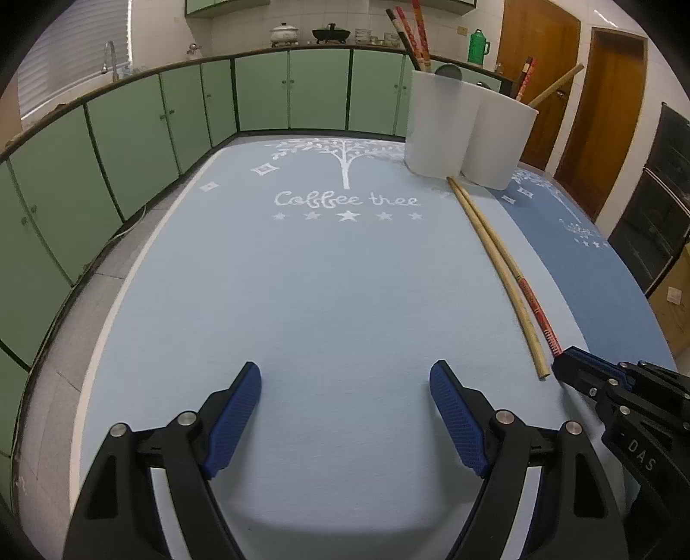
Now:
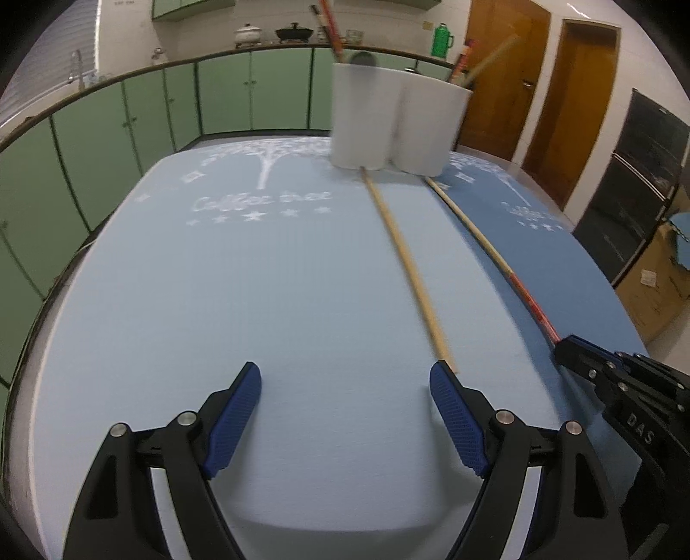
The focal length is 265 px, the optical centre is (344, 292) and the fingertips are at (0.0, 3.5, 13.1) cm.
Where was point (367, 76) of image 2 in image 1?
[451, 89]
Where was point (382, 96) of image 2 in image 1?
[464, 109]
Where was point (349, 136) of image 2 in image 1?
[427, 145]
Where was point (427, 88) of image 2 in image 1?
[502, 105]
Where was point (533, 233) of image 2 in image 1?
[584, 250]
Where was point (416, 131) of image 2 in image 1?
[489, 146]
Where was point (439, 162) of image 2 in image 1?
[506, 177]
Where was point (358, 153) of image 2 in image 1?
[435, 162]
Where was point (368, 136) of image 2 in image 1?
[447, 147]
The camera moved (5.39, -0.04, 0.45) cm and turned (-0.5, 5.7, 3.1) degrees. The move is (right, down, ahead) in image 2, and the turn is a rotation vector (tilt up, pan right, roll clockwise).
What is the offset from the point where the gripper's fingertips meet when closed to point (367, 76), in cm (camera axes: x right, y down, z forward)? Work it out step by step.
In image 1: (451, 89)
Lens distortion: too large to triangulate
Depth by eye ~ 19.0 cm
Right of the camera ~ 2.2 cm
Down from the camera ~ -20.7 cm
From the fingertips = (right, down, depth) - fingertips = (2.2, -20.7, 19.0) - (0.0, 3.5, 13.1) = (2.2, -24.2, 5.9) cm
Between the fingers? no
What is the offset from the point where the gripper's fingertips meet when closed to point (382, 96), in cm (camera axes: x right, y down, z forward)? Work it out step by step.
In image 1: (464, 109)
Lens distortion: too large to triangulate
Depth by eye ~ 20.8 cm
Right of the camera ~ 3.8 cm
Down from the camera ~ -19.6 cm
From the fingertips = (right, down, depth) - fingertips = (3.8, -19.6, 20.8) - (0.0, 3.5, 13.1) = (3.8, -23.1, 7.7) cm
Between the fingers? no
